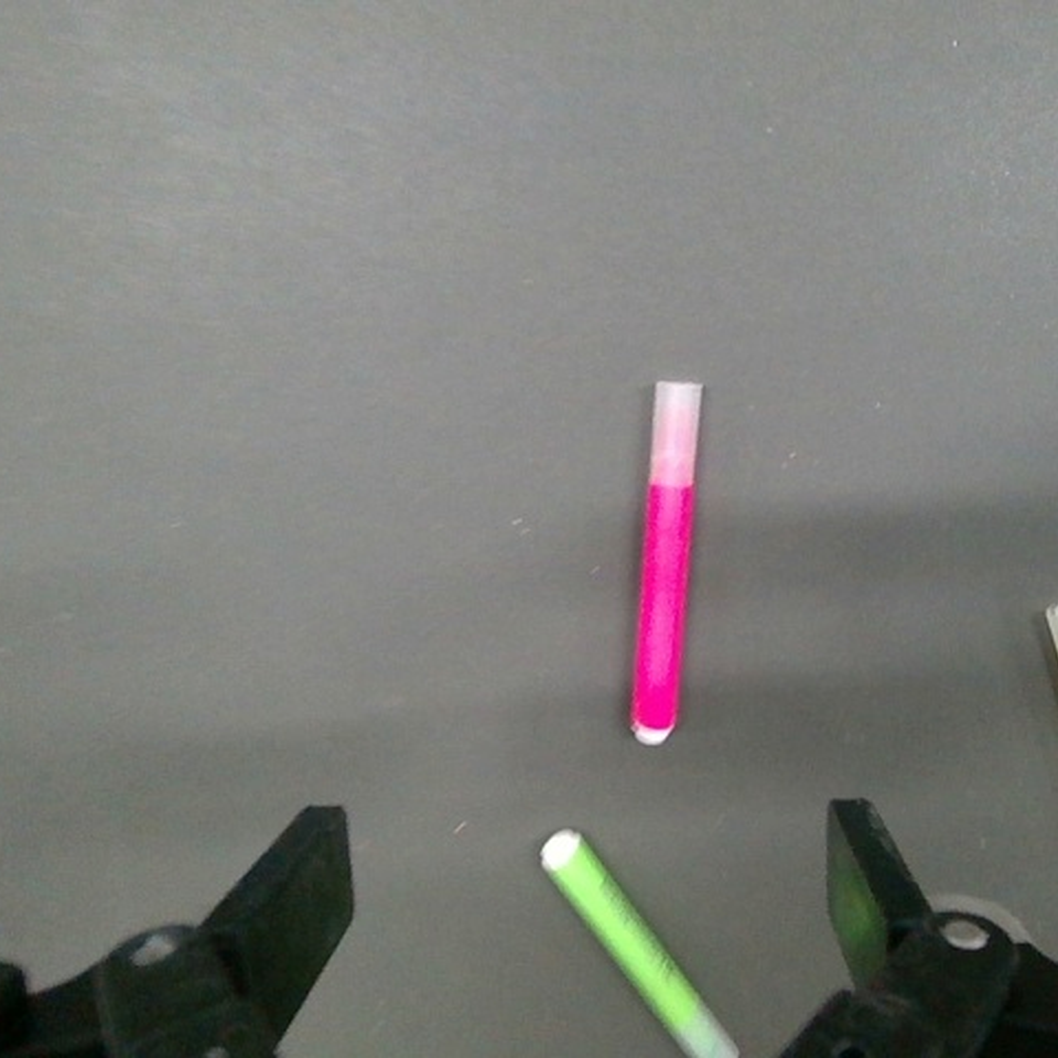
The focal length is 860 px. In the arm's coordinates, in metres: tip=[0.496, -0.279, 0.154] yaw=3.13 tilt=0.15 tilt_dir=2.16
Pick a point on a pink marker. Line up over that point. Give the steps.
Pink marker: at (675, 397)
Where the gripper would land: (582, 620)
Error right in the image ≈ 0.036 m
Error up in the image ≈ 0.081 m
Image right, in the arm's axes = (cos(yaw), sin(yaw)) = (cos(3.13), sin(3.13)) = (-1.000, 0.012)
Image up, in the arm's axes = (-sin(yaw), cos(yaw)) = (-0.012, -1.000)
Move = error right × image right + error up × image up = 0.036 × (-1.000, 0.012) + 0.081 × (-0.012, -1.000) = (-0.037, -0.081) m
Target = tip + move = (0.496, -0.279) + (-0.037, -0.081) = (0.459, -0.360) m
Length of the move = √((-0.037)² + (-0.081)²) = 0.089 m
Already lined up (within 0.02 m)? 0.089 ≥ 0.02, so no
